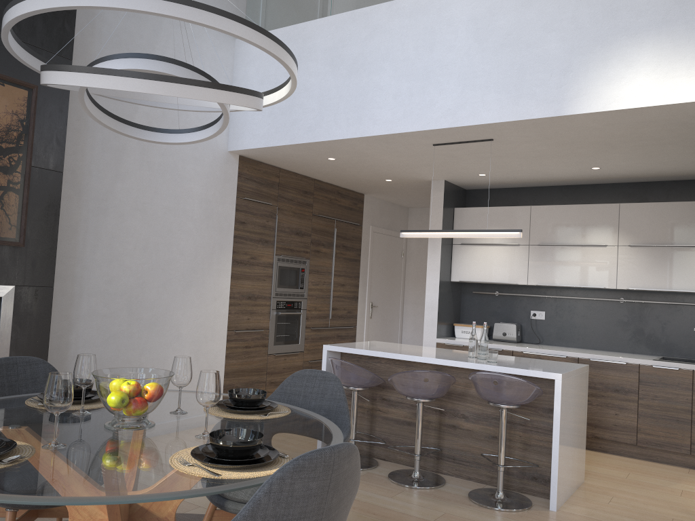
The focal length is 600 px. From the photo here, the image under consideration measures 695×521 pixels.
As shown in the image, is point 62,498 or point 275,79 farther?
point 275,79

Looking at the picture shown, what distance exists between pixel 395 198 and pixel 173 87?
5.98 meters

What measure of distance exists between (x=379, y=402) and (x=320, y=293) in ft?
7.48

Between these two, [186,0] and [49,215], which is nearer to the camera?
[186,0]

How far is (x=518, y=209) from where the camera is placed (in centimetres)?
611

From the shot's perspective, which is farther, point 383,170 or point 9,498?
point 383,170

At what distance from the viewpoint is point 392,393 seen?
4.63m

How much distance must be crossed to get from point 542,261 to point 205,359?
336 cm

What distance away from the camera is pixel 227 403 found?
2.50 m

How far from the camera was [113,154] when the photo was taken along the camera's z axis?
14.8ft

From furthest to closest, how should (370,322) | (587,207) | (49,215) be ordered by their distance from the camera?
(370,322) → (587,207) → (49,215)

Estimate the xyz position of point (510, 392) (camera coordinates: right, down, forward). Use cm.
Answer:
(101, 82, 373)

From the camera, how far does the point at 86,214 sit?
14.3 feet

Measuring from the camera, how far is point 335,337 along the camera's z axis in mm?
7058

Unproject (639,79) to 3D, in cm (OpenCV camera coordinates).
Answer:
(177, -110, 365)

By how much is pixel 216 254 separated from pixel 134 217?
3.03ft

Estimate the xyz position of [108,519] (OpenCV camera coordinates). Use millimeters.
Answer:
(-753, 819, 1899)

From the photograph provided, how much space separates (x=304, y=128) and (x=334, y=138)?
340 mm

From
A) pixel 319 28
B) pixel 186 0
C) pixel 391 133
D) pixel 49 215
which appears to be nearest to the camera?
pixel 186 0

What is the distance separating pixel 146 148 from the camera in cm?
477

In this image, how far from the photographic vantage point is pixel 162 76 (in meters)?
1.83

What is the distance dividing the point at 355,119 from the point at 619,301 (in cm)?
317

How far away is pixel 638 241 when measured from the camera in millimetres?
5485
